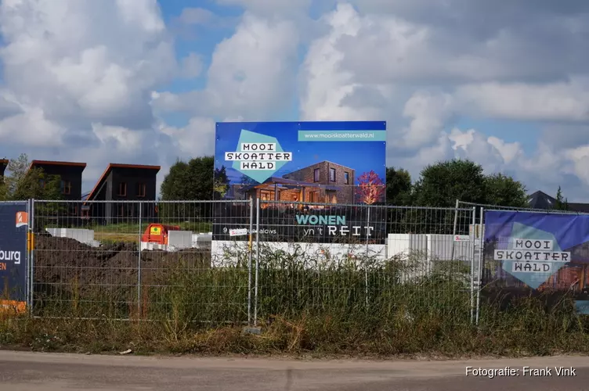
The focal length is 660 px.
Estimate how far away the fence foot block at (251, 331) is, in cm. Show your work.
Opposite edges: (243, 329), (261, 331)
Real size ≈ 28.2 cm
Size in the image = sqrt((261 - 243)^2 + (331 - 329)^2) = 18 px
Depth = focal length * real size / size in the image = 660 * 28.2 / 18 = 1034.0 cm
